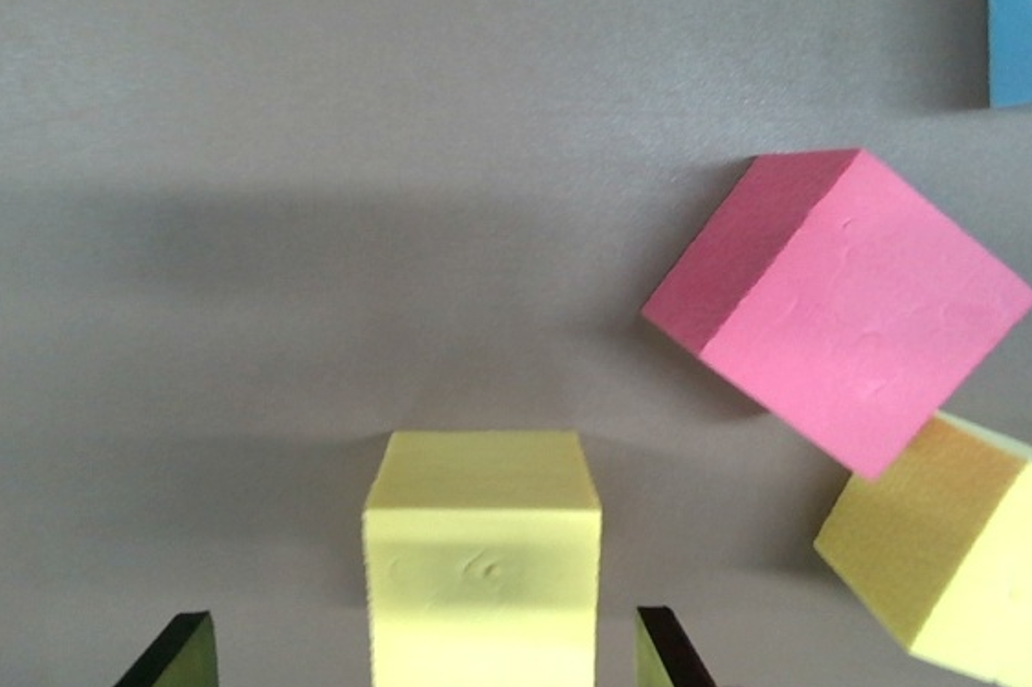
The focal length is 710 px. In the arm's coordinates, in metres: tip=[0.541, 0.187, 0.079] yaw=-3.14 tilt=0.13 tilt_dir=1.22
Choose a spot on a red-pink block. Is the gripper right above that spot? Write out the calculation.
Red-pink block: pixel (840, 305)
Spot straight below the gripper: (435, 566)
Gap right in the image ~ 0.098 m
Gap up in the image ~ 0.070 m
Image right, in the arm's axes = (cos(yaw), sin(yaw)) = (cos(-3.14), sin(-3.14)) = (-1.000, -0.002)
Image up, in the arm's axes = (-sin(yaw), cos(yaw)) = (0.002, -1.000)
Move = gap right * image right + gap up * image up = 0.098 * (-1.000, -0.002) + 0.070 * (0.002, -1.000) = (-0.098, -0.070) m
Target = tip + move = (0.541, 0.187) + (-0.098, -0.070) = (0.443, 0.117) m
Distance to move = sqrt((-0.098)**2 + (-0.070)**2) = 0.120 m
Lined up (within 0.02 m)? 0.120 >= 0.02, so no
